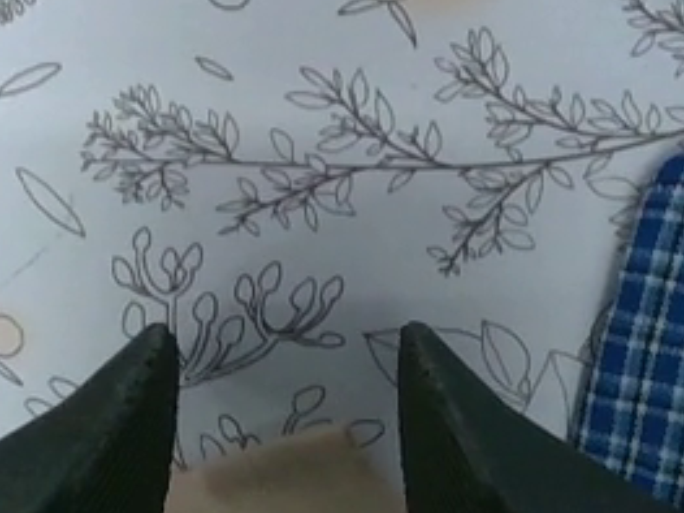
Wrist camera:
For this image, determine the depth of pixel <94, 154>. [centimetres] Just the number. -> 15.1
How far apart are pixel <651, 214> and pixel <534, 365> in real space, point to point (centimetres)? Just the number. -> 2.8
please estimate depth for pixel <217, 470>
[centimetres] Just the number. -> 16.0
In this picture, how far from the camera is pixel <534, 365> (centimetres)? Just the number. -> 15.4
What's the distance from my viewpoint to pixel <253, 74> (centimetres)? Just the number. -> 14.7
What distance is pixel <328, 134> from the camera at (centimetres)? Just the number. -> 14.8
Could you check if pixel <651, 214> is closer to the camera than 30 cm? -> Yes.
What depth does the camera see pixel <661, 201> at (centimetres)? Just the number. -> 14.1
